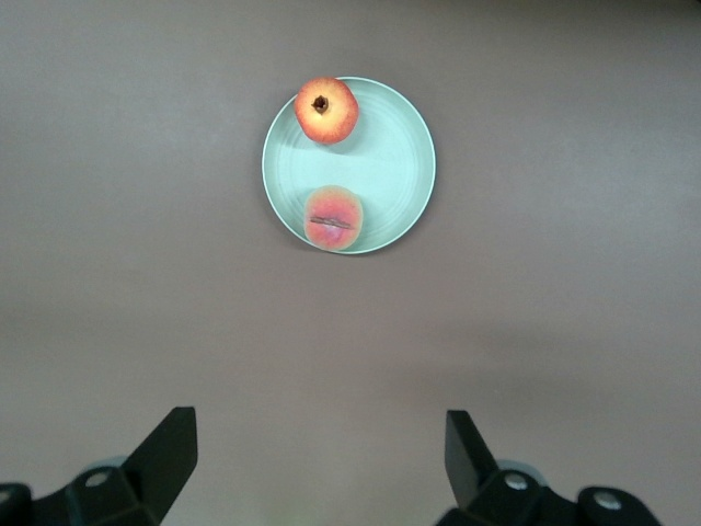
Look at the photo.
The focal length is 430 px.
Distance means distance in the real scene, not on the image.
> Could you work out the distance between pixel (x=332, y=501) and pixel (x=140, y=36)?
71 centimetres
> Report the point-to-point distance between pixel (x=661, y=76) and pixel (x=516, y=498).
66 centimetres
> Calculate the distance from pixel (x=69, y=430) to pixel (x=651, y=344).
87 centimetres
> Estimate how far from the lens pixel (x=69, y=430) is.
64 centimetres
